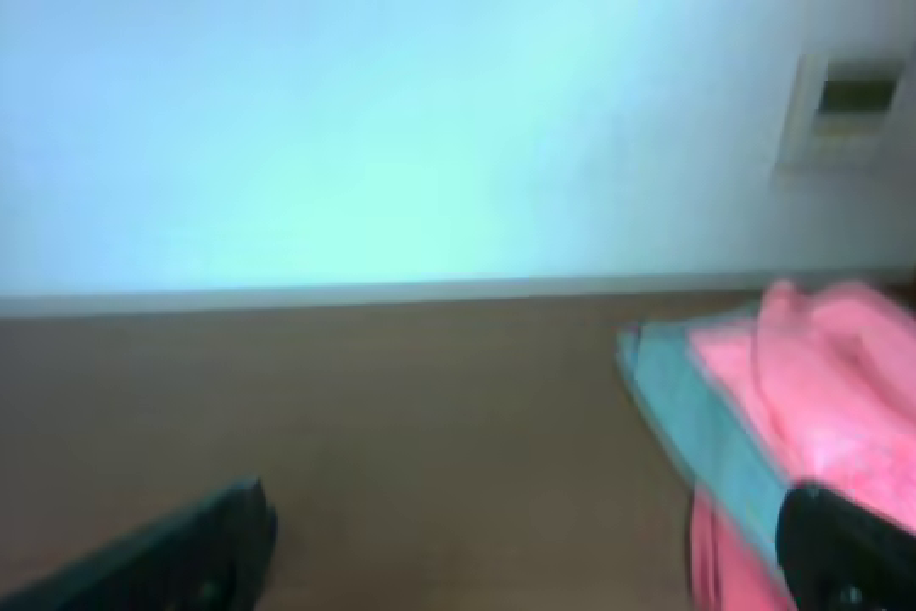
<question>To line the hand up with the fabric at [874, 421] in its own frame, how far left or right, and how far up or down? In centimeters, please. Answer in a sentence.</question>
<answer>You'd move 25.8 cm right and 17.6 cm down.</answer>
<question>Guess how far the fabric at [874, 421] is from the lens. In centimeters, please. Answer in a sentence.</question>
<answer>It's 40.5 cm away.</answer>
